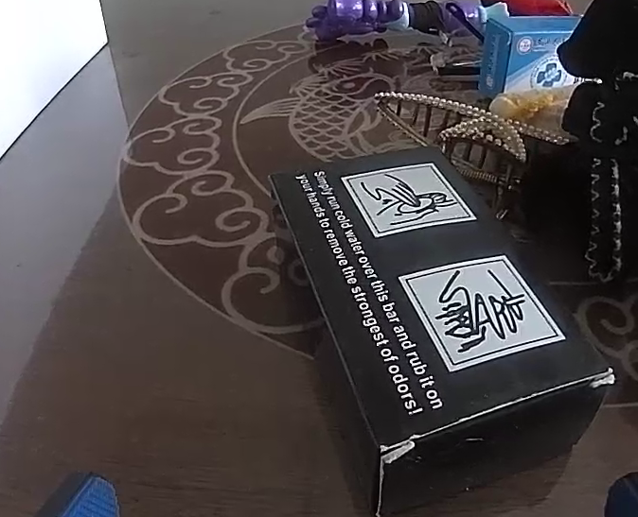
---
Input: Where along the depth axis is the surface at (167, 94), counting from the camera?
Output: 31.0 centimetres
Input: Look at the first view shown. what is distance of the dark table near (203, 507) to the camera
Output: 13.4 centimetres
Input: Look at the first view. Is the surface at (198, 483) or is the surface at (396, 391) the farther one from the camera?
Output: the surface at (198, 483)
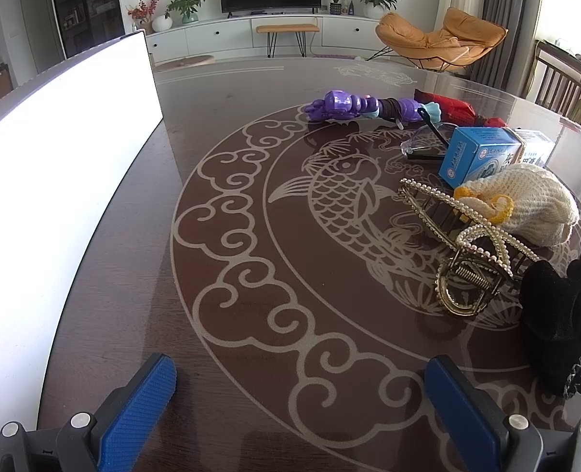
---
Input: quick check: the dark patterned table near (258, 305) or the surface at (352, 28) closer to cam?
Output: the dark patterned table near (258, 305)
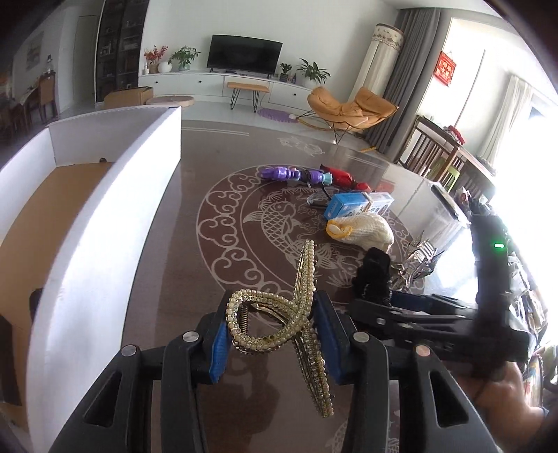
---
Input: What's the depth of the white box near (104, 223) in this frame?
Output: 12.4 centimetres
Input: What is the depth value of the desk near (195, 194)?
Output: 28.5 centimetres
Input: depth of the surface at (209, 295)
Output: 19.7 centimetres
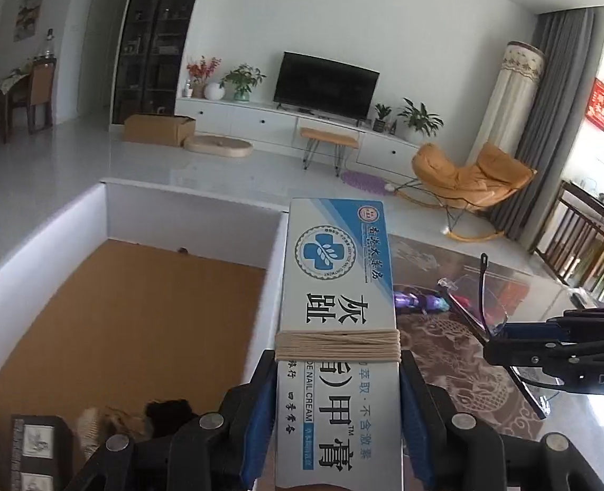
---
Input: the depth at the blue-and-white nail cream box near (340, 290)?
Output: 12.1 centimetres
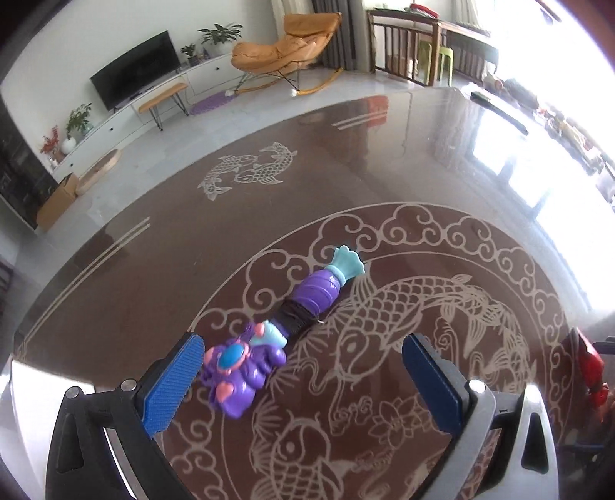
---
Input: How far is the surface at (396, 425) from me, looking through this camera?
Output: 9.8 centimetres
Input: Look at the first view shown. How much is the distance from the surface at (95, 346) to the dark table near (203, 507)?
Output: 6.9 centimetres
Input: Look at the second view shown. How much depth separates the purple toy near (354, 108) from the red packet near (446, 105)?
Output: 3.4 centimetres
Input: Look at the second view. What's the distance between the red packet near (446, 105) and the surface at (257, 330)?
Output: 27.0 centimetres
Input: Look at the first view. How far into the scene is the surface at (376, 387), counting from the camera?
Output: 11.8 centimetres
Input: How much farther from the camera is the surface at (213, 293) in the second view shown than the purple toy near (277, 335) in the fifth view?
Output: 2.5 centimetres
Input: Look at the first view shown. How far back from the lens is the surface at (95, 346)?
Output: 17.6 centimetres
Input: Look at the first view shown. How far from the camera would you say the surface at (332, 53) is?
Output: 33.8 centimetres
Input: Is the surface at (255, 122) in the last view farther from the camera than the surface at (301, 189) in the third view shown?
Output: yes
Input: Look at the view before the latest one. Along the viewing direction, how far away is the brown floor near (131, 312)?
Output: 35.6 centimetres
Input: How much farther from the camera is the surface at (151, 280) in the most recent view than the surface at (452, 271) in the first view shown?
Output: 2.9 centimetres
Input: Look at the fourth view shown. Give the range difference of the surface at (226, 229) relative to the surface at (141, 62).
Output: -220.0 centimetres
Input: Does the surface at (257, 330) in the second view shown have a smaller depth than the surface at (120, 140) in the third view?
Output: yes
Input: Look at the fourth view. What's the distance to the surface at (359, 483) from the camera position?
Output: 8.0 centimetres
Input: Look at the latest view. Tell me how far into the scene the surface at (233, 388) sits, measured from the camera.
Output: 8.8 centimetres
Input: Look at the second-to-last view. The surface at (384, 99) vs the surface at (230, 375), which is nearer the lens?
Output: the surface at (230, 375)
